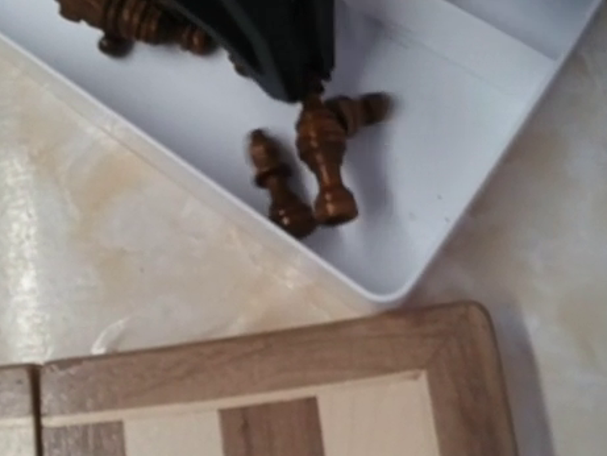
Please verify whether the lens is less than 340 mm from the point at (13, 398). yes
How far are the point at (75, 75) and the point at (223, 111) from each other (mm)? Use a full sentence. The distance of the point at (75, 75) from the point at (223, 111) is about 68 mm.
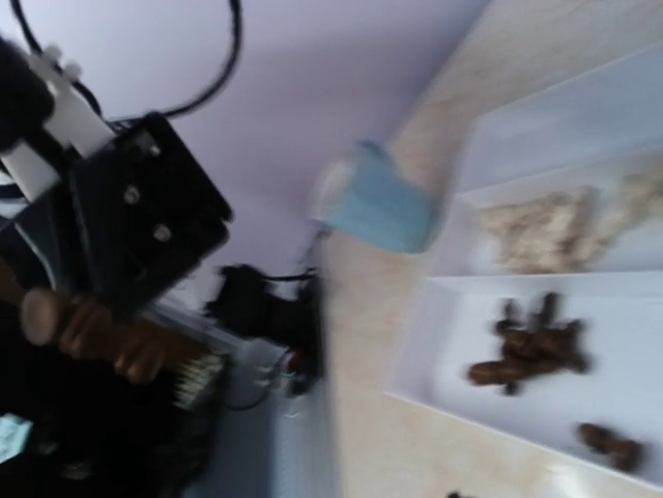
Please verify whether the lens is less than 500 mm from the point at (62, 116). yes
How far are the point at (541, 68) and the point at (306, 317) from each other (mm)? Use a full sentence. The distance of the point at (541, 68) from the point at (306, 317) is about 429 mm.
